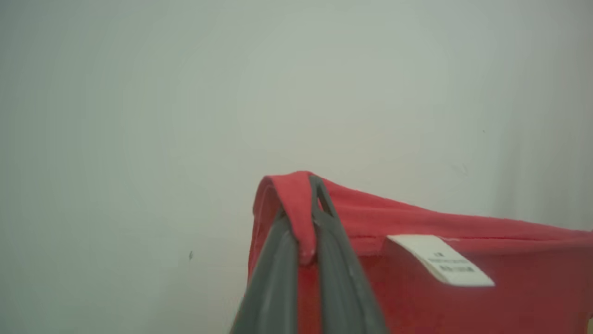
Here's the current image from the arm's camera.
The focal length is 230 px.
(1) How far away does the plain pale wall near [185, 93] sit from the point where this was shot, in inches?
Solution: 11.6 in
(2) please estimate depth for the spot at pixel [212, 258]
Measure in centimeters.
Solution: 27.3 cm
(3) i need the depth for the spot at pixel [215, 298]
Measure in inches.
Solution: 10.8 in
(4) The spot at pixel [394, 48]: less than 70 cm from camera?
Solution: yes
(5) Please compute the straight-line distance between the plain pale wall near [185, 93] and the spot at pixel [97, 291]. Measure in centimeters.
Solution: 25.1 cm
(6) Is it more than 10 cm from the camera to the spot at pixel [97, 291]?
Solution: yes
